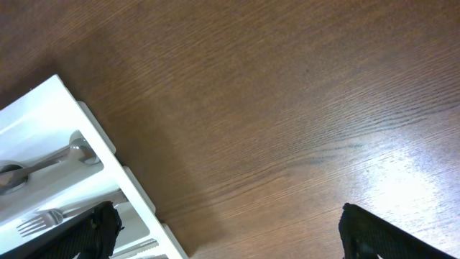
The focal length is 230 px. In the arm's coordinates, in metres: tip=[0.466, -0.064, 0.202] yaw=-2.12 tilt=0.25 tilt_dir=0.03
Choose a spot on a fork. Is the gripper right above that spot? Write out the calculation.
Fork: pixel (50, 218)
Spot straight below the gripper: (251, 120)
Gap right in the picture ≈ -0.289 m
Gap up in the picture ≈ -0.150 m
Picture right, in the arm's axes = (cos(yaw), sin(yaw)) = (cos(-2.12), sin(-2.12)) = (-0.522, -0.853)
Picture up, in the arm's axes = (-sin(yaw), cos(yaw)) = (0.853, -0.522)
Move = gap right * picture right + gap up * picture up = -0.289 * (-0.522, -0.853) + (-0.150) * (0.853, -0.522) = (0.023, 0.325) m
Goal = tip + move = (0.466, -0.064) + (0.023, 0.325) = (0.489, 0.261) m
Distance to move = sqrt(0.023^2 + 0.325^2) = 0.326 m
Lined up (within 0.02 m)? 0.326 >= 0.02, so no
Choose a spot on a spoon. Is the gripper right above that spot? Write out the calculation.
Spoon: pixel (79, 151)
Spot straight below the gripper: (251, 120)
Gap right in the picture ≈ -0.235 m
Gap up in the picture ≈ -0.047 m
Picture right, in the arm's axes = (cos(yaw), sin(yaw)) = (cos(-2.12), sin(-2.12)) = (-0.522, -0.853)
Picture up, in the arm's axes = (-sin(yaw), cos(yaw)) = (0.853, -0.522)
Move = gap right * picture right + gap up * picture up = -0.235 * (-0.522, -0.853) + (-0.047) * (0.853, -0.522) = (0.083, 0.225) m
Goal = tip + move = (0.466, -0.064) + (0.083, 0.225) = (0.549, 0.161) m
Distance to move = sqrt(0.083^2 + 0.225^2) = 0.240 m
Lined up (within 0.02 m)? 0.240 >= 0.02, so no
